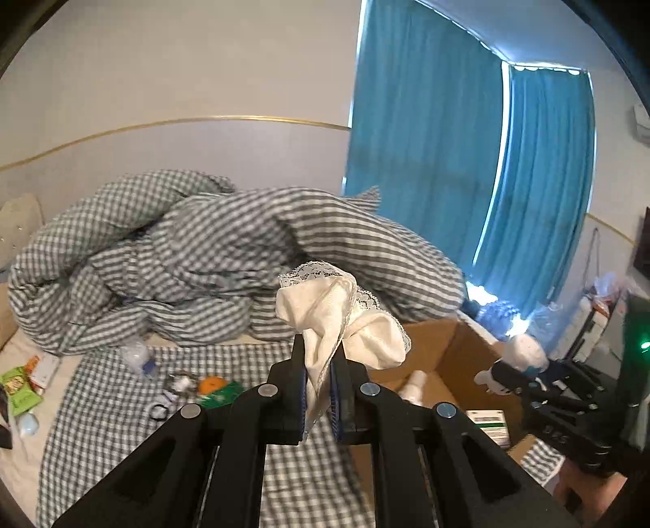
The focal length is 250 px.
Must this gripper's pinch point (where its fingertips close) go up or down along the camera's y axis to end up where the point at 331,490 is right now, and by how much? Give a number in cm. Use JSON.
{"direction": "down", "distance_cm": 28.6}

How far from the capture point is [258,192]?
17.74 inches

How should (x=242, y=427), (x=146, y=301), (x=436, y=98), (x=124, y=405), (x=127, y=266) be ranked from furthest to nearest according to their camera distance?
1. (x=436, y=98)
2. (x=146, y=301)
3. (x=127, y=266)
4. (x=124, y=405)
5. (x=242, y=427)

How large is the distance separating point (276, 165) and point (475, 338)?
3.946ft

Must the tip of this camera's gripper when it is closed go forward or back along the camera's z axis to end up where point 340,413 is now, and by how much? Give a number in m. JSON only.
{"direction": "back", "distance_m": 0.058}

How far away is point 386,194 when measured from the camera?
155.9cm

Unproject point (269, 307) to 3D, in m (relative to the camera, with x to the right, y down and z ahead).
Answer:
(-0.103, 0.067, 0.558)

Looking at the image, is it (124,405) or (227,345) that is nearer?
(124,405)

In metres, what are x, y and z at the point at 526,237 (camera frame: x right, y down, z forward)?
(1.849, -0.354, 1.596)

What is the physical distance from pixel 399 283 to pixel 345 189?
1.15 meters

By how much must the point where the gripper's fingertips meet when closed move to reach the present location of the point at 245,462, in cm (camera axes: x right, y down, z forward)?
(-1.7, 1.1, -8.2)

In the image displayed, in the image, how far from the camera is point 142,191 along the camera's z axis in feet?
1.41

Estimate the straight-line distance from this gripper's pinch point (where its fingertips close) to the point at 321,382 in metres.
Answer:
0.03

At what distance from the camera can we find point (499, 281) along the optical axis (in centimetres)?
193.6

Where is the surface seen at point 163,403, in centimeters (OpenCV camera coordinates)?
(-28.8, 23.7, 36.6)

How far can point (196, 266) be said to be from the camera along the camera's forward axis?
45.8cm

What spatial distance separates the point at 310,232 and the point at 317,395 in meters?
0.38

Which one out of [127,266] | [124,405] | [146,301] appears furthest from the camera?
[146,301]

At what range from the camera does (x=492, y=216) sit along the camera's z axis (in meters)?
1.90

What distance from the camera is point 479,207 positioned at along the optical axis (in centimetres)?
185.1

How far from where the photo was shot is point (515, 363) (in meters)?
0.15

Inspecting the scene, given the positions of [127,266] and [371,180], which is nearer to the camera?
[127,266]

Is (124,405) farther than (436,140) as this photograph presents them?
No

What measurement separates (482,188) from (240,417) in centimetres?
240.6

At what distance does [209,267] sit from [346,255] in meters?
0.27

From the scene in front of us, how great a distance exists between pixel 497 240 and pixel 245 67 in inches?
94.83

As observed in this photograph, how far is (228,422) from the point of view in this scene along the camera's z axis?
0.205ft
